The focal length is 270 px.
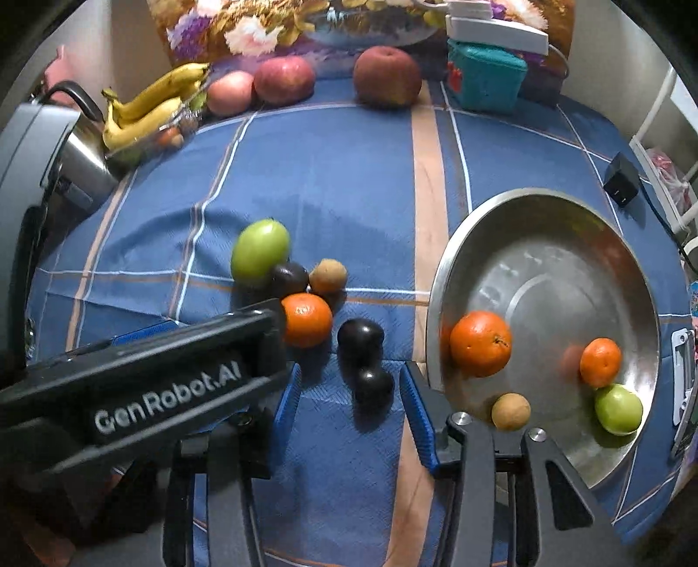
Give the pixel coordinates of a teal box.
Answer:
(484, 78)

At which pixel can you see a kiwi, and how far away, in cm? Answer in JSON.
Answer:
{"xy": [510, 411], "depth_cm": 13.1}

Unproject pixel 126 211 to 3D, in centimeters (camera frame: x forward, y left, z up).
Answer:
(26.0, 30.6, 12.2)

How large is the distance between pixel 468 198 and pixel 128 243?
1.200 feet

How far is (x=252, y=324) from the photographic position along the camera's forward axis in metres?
0.068

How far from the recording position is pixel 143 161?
0.287 meters

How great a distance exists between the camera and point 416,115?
232mm

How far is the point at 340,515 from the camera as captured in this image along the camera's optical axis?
14.1 cm

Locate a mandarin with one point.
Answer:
(600, 362)

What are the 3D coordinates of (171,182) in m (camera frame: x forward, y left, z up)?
(0.257, 0.220, 0.147)

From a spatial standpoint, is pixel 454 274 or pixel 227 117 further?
pixel 227 117

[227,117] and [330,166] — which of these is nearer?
[330,166]

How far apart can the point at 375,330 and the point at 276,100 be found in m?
0.303

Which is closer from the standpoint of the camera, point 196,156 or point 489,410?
point 489,410

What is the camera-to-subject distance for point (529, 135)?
0.702 ft

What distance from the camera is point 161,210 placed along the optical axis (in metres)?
0.241

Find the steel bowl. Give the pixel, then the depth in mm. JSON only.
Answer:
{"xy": [567, 217], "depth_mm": 161}

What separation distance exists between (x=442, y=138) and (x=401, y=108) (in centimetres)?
6.7

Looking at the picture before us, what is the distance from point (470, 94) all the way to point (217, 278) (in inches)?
12.99

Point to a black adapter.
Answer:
[621, 179]

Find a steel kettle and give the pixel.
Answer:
[65,152]

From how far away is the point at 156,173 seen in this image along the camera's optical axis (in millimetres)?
271

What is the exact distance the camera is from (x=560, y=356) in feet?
0.502
